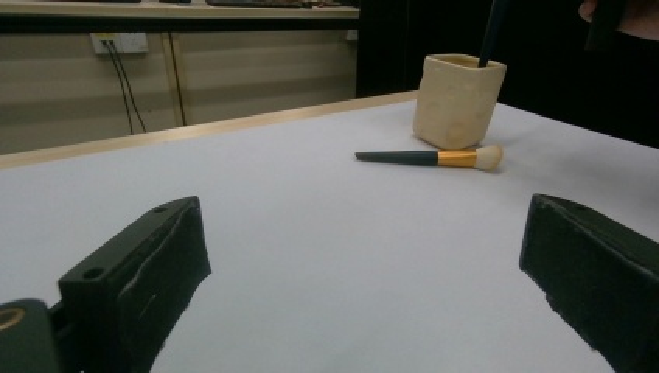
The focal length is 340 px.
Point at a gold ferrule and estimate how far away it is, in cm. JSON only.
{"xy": [454, 159], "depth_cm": 40.1}
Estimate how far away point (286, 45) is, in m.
1.61
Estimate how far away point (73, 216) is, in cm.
28.4
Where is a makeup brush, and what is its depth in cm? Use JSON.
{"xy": [481, 159], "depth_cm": 39.8}
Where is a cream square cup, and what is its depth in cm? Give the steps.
Location: (460, 86)
Edge pixels: (419, 94), (491, 110)
Size in pixels = √((491 − 419)² + (110 − 94)²) = 74 px
Actual size ≈ 9.3 cm
Distance = focal length × actual size / size in pixels = 340 × 9.3 / 74 = 42.7 cm
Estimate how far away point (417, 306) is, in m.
0.23
